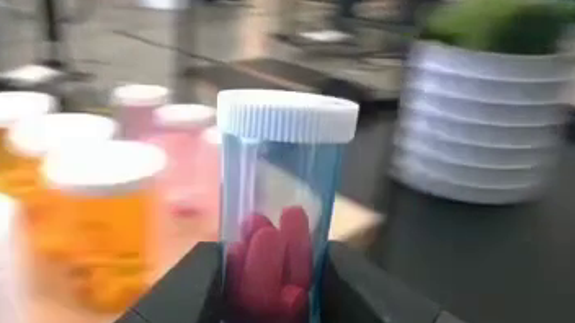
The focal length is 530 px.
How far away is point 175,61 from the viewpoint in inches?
150.94

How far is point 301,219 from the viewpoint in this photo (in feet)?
0.322

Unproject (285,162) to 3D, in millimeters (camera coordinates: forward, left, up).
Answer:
(94, 1, 0)

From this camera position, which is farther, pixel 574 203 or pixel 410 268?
pixel 574 203

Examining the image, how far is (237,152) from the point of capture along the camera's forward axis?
97 mm

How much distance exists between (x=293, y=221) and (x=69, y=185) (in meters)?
0.139

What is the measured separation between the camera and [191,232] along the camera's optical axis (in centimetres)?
30.1

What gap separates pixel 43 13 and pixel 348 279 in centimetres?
357.5

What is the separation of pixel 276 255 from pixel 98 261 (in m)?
0.150

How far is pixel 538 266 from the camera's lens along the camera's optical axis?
0.386 m

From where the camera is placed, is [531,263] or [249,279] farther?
[531,263]

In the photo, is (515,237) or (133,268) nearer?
(133,268)

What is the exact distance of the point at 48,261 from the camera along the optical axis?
26.0 centimetres

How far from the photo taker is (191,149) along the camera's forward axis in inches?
11.76

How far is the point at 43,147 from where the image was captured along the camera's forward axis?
0.747ft

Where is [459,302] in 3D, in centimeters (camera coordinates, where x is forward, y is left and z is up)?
(34.3, -10.6, -8.9)

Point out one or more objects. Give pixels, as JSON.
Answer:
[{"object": "clear bottle", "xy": [273, 252]}]

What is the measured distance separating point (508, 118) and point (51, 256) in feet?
1.123
